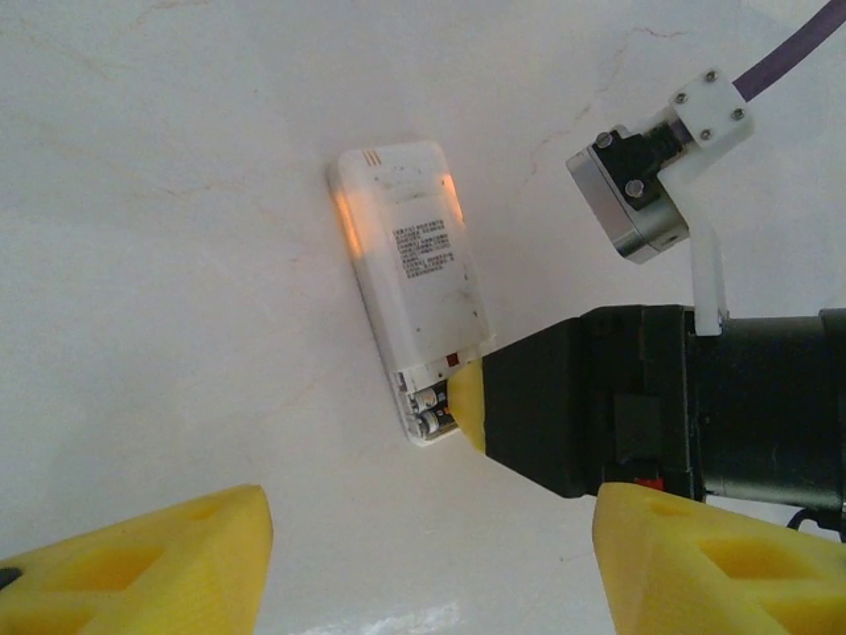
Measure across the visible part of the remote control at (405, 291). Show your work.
Real size ~ 4.9 cm
Opposite edges: (365, 303), (472, 272)
Size in the image = sqrt((472 - 365)**2 + (303 - 272)**2) = 111 px
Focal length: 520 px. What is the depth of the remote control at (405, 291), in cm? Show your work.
Depth = focal length * real size / size in the image = 520 * 4.9 / 111 = 23.0 cm
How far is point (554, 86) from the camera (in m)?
0.298
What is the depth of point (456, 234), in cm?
23.1
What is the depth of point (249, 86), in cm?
21.1
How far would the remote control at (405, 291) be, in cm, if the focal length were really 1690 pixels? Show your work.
Depth = focal length * real size / size in the image = 1690 * 4.9 / 111 = 74.6 cm
